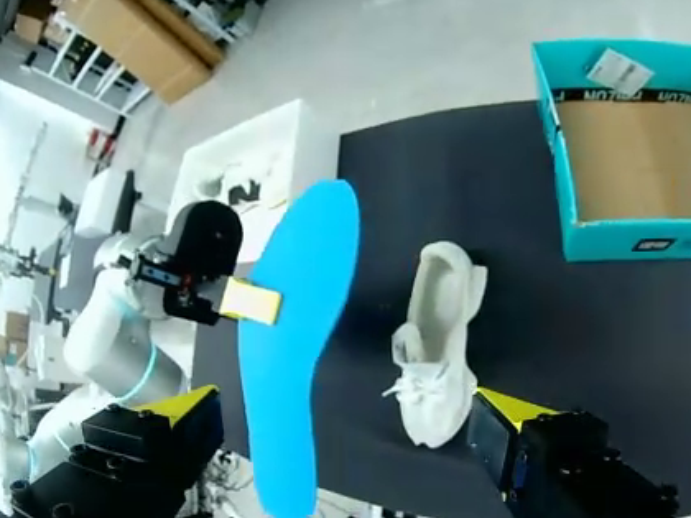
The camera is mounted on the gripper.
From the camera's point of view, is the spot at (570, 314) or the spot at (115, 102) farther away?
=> The spot at (115, 102)
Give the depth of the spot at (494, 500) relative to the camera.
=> ~39 cm
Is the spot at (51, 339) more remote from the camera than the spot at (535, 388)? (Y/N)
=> Y
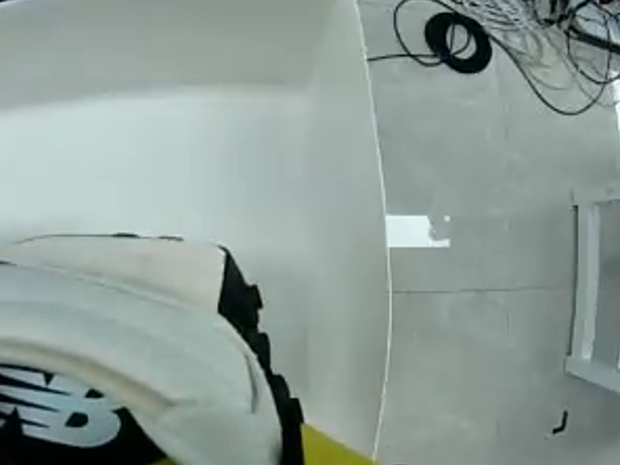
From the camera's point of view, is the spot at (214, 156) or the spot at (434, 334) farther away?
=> The spot at (434, 334)
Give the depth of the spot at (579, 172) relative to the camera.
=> ~119 cm
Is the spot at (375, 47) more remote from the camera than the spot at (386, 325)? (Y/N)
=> Y
